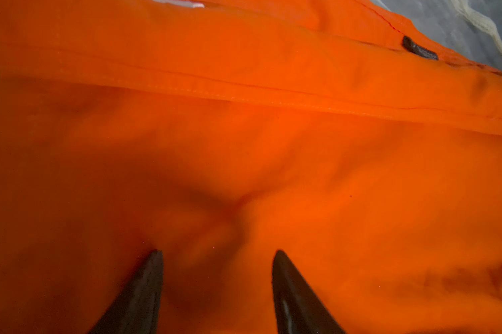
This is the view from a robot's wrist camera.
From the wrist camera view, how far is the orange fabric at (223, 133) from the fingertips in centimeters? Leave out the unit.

5.4

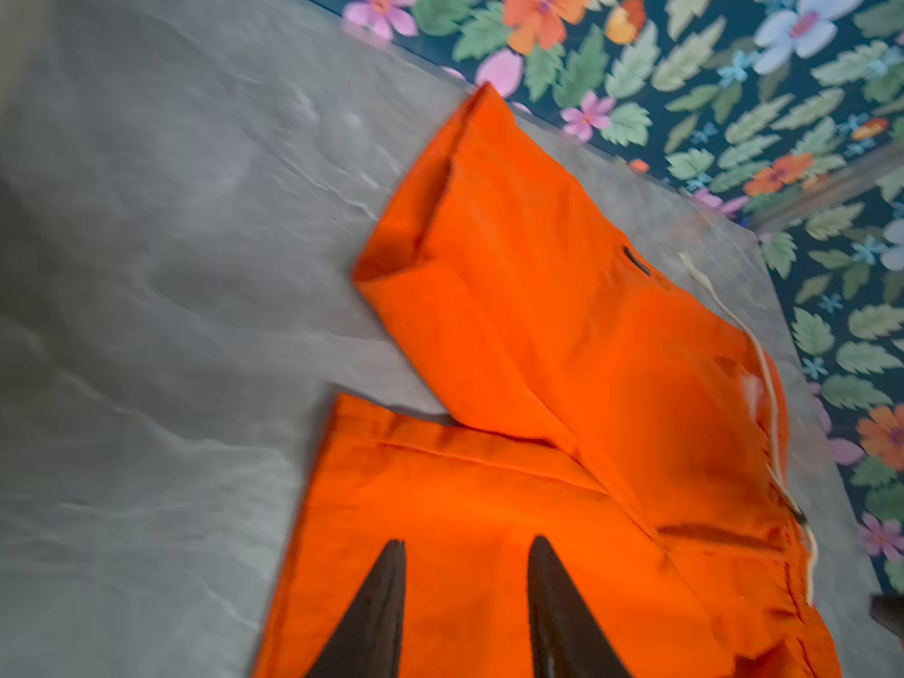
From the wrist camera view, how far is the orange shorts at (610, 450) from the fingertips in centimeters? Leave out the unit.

23.4

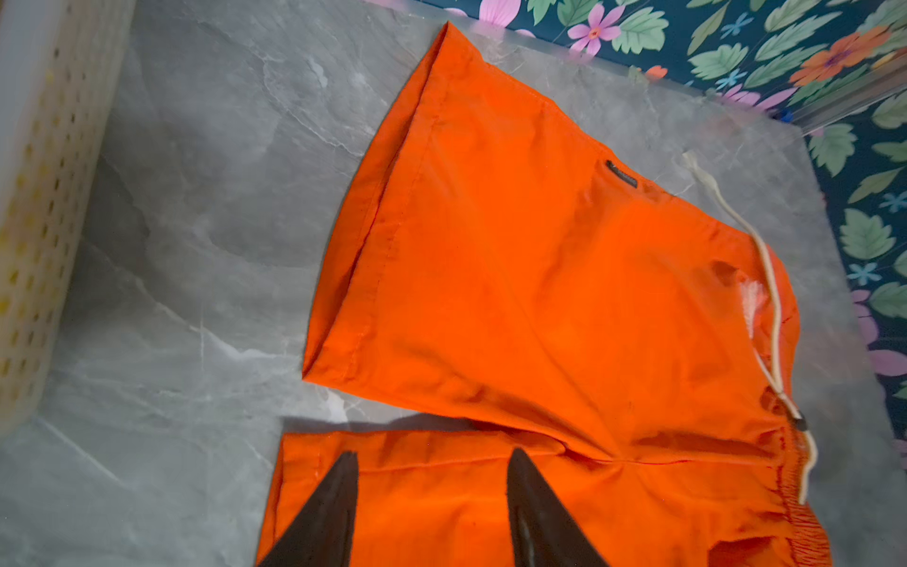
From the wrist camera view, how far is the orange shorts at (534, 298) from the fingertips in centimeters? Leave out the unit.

19.9

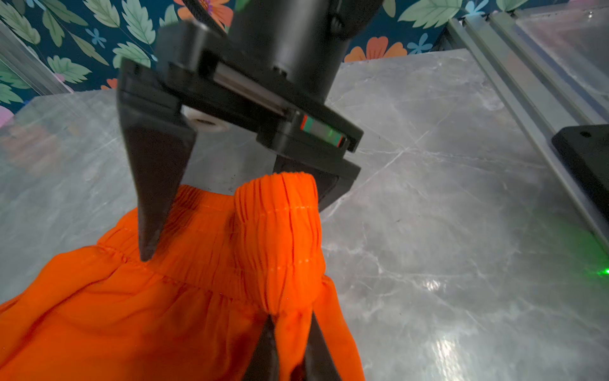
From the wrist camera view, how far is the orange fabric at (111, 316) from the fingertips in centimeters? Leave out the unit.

13.0

